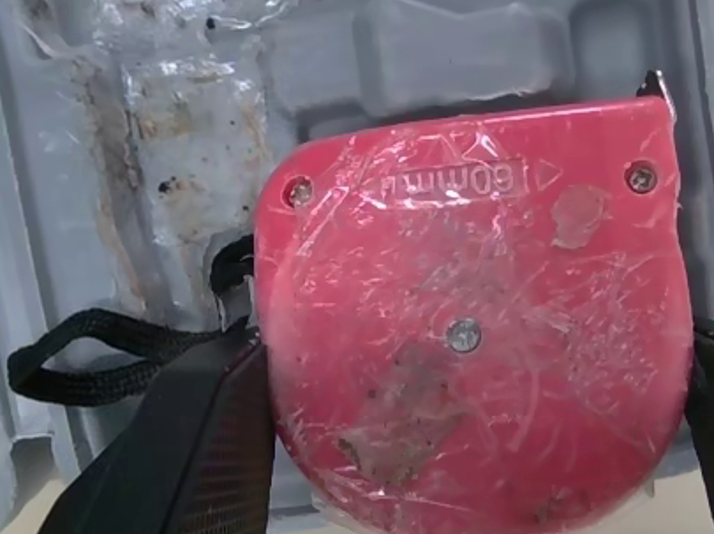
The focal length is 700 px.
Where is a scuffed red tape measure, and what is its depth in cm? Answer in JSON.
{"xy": [473, 305], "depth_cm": 9.0}
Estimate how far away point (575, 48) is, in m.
0.12
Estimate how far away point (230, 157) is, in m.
0.13
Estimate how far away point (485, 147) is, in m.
0.09
